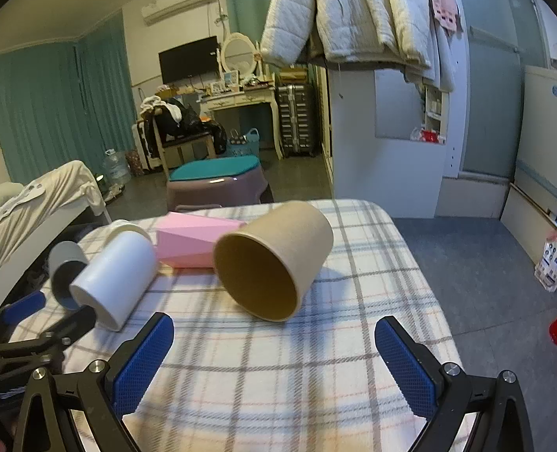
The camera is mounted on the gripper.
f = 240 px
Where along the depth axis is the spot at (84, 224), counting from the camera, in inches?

60.4

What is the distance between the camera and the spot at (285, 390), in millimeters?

147

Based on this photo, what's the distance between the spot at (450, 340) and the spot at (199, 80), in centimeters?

295.3

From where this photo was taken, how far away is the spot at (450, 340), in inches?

6.1

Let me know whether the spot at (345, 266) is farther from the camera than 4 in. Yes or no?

yes

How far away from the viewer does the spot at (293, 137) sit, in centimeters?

215.2

